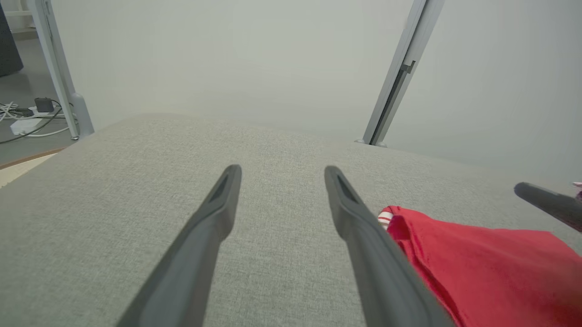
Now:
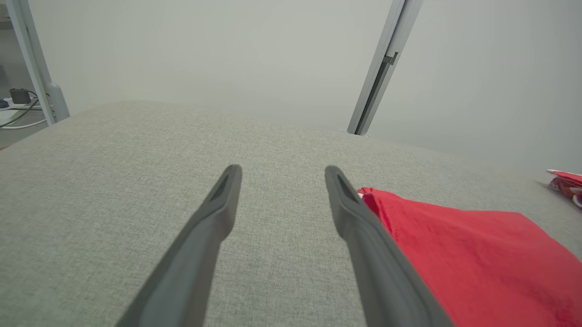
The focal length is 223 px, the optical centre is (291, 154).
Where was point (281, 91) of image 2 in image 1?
[297, 101]
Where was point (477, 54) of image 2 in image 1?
[497, 61]
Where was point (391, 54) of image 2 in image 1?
[408, 63]
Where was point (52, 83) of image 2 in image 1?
[76, 94]
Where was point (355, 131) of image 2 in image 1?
[371, 140]
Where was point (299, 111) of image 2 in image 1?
[314, 119]
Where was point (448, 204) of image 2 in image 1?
[474, 222]
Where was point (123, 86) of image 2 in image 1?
[144, 97]
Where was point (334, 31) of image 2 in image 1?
[351, 41]
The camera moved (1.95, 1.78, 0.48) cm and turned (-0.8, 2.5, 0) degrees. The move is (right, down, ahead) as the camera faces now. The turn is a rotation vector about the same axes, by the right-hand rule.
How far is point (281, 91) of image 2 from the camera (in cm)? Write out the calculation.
Match in image 1: (297, 101)
Lens distortion: small
Corrected for the turn = (297, 101) rotated by (0.8, -2.5, 0) degrees = (287, 98)
Parallax in y = 98 − 91 = 7 px, too small to triangulate
Estimated depth ≈ 70.0 cm
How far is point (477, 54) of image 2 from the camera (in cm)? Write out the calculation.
Match in image 1: (497, 61)
Lens distortion: too large to triangulate
Estimated depth ≈ 62.5 cm
